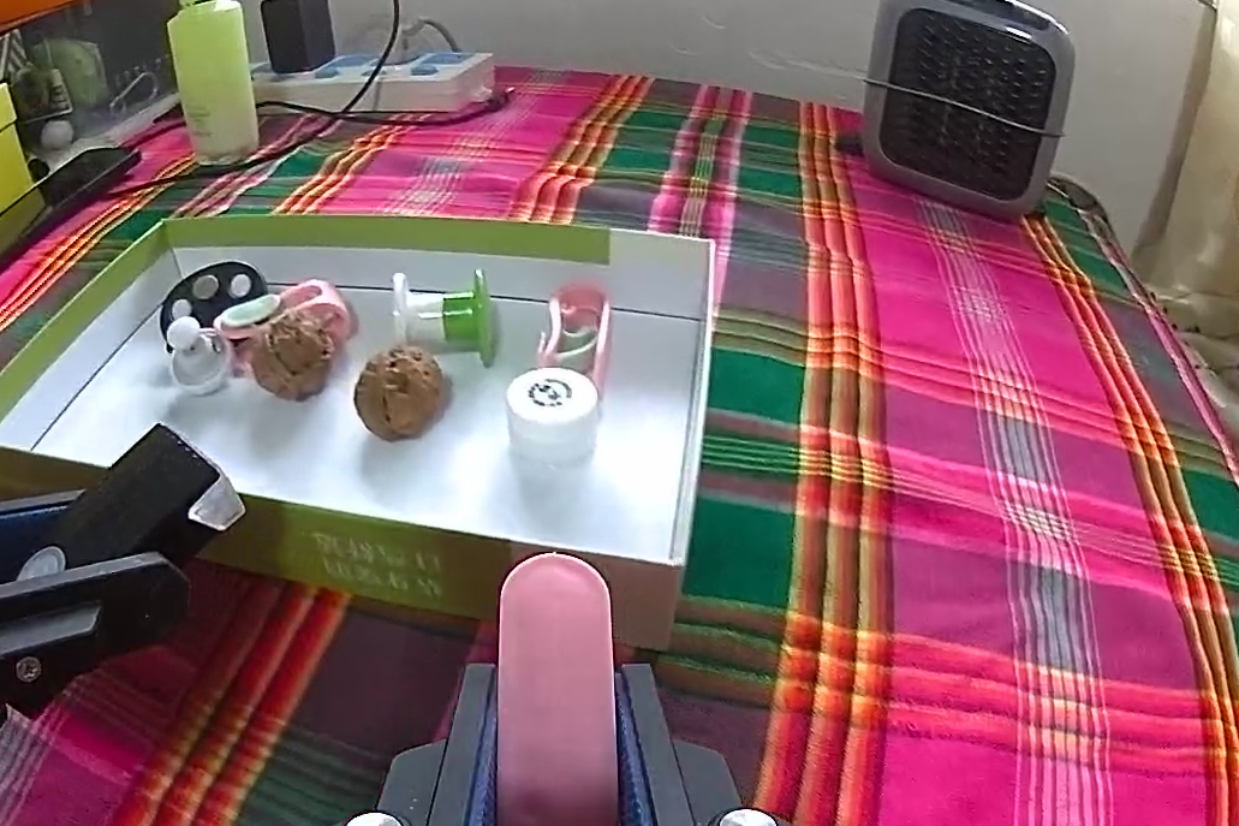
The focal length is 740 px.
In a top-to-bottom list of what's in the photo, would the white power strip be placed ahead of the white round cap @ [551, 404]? Yes
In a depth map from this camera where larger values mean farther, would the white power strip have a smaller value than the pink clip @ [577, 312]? No
